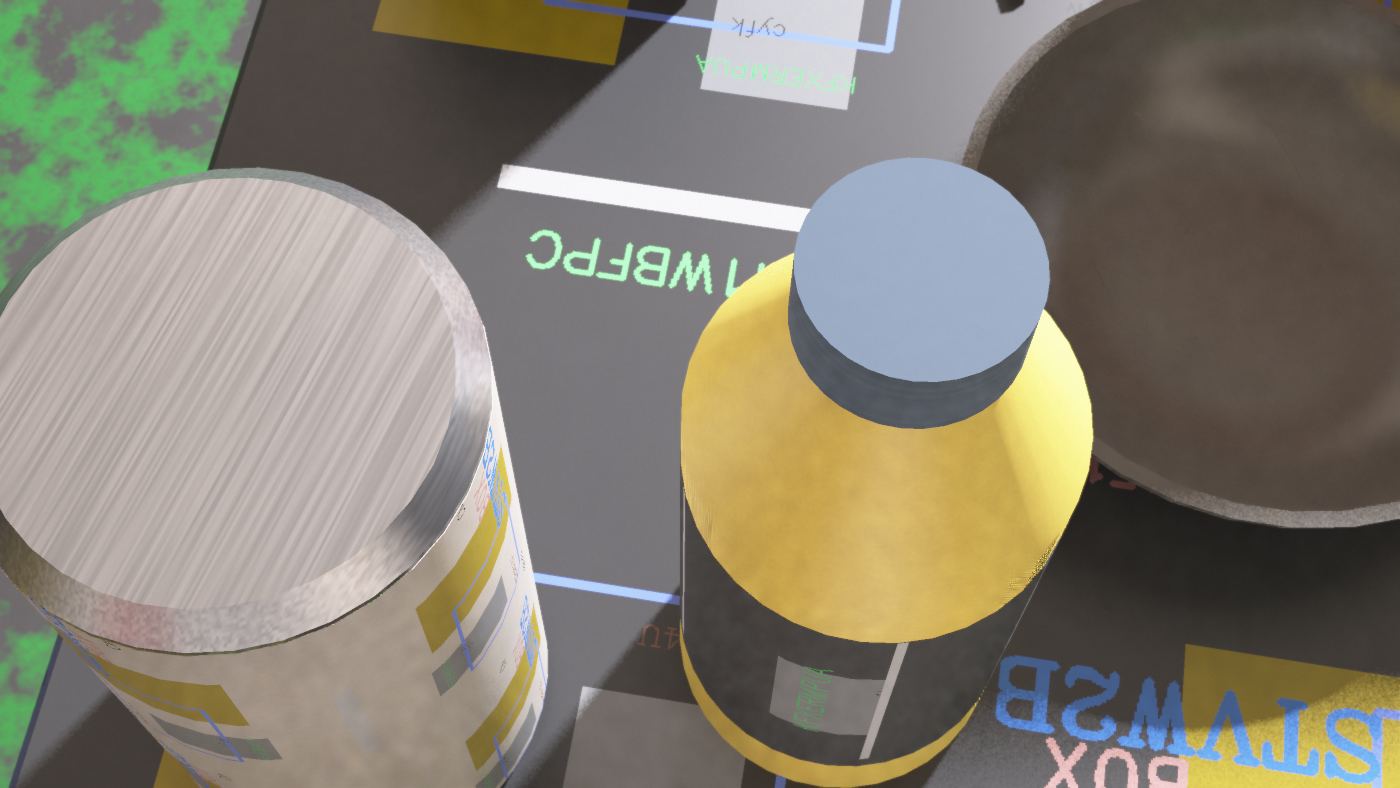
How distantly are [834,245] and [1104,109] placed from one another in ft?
0.572

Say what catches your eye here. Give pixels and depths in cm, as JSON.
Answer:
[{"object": "bowl", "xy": [1222, 244], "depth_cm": 38.0}]

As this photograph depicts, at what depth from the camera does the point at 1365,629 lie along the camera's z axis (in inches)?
13.78

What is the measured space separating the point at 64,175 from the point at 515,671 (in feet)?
3.604

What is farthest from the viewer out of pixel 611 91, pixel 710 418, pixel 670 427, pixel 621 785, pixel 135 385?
pixel 611 91

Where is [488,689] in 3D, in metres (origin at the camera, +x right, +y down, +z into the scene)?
(-0.032, 0.044, 0.288)

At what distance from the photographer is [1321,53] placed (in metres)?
0.383

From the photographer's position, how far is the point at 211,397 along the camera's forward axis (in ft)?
0.764

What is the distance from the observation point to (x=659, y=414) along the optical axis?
367mm

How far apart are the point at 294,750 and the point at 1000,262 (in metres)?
0.117

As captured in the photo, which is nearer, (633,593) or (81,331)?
(81,331)

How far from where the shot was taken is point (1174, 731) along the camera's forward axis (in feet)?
1.121

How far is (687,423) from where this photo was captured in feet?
0.855

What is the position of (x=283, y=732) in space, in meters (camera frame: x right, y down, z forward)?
(-0.055, 0.045, 0.255)

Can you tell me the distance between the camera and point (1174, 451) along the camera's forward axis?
356mm

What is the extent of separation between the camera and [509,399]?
0.368m

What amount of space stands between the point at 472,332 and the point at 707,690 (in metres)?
0.108

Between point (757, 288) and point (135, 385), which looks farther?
point (757, 288)
